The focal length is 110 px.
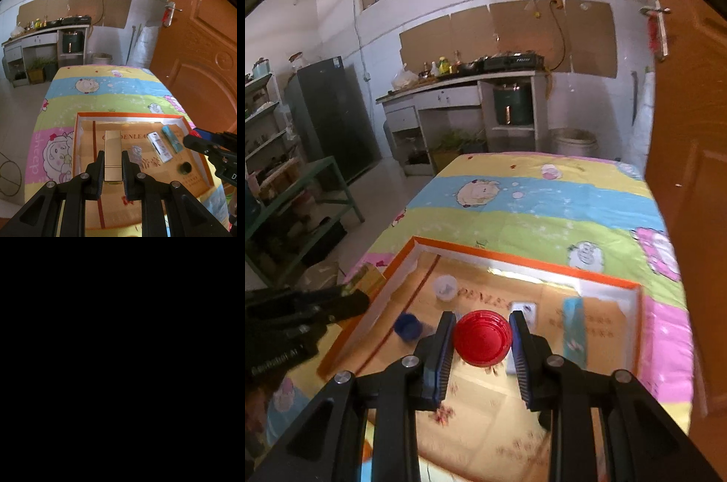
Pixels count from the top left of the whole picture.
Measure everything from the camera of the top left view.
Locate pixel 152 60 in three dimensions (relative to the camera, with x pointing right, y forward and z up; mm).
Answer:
(228, 667, 389)

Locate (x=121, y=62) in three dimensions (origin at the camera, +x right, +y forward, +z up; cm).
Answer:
(6.1, 174.8, 95.5)

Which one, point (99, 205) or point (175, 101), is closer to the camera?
point (99, 205)

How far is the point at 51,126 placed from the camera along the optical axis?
0.239 meters

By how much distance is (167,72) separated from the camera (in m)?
0.597

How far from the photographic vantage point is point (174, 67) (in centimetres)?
54.0

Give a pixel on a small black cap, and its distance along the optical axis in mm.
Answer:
(186, 167), 205 mm

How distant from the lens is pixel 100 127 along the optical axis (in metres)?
0.257

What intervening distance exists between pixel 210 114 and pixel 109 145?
56.5cm

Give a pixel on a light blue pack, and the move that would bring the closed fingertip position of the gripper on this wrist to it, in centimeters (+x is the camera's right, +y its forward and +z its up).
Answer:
(172,139), offset (14.3, 13.0, -1.0)

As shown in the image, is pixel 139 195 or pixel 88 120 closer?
pixel 139 195

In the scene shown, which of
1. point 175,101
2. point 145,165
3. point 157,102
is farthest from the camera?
point 175,101

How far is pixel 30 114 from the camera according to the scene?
2.923 feet

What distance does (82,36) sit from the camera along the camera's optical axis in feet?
3.498

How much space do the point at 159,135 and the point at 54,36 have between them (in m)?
1.384

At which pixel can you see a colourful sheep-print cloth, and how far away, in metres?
[98, 87], 0.378 metres

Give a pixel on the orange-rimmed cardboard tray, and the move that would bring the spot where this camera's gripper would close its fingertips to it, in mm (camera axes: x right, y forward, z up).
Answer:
(130, 115), offset (35, 140, 50)

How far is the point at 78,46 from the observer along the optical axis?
111.3 centimetres

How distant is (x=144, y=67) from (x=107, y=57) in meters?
0.526

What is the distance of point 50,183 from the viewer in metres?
0.060

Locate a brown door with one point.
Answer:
(216, 64)

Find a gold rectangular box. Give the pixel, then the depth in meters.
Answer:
(113,155), 0.112 meters

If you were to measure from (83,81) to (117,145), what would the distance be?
13.88 inches
